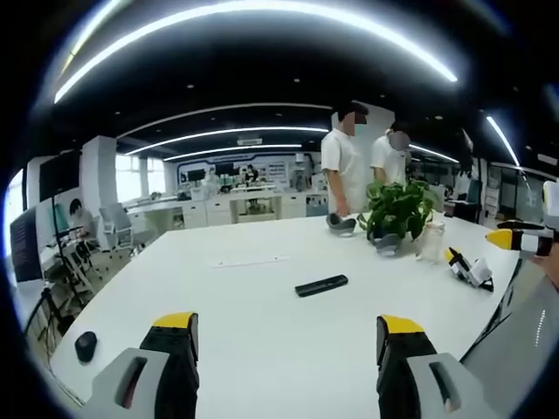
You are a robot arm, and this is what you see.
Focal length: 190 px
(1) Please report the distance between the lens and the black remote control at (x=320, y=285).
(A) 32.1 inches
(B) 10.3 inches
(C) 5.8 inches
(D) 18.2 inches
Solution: (D)
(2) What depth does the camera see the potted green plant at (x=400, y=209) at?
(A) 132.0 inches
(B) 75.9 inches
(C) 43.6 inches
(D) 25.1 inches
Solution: (D)
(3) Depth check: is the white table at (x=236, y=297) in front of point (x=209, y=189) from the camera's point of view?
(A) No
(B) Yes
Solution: (B)
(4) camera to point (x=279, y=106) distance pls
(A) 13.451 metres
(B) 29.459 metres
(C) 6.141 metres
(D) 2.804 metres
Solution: (D)
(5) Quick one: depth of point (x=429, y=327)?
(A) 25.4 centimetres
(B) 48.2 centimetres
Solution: (A)
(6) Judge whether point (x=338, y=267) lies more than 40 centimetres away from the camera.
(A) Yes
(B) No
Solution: (A)
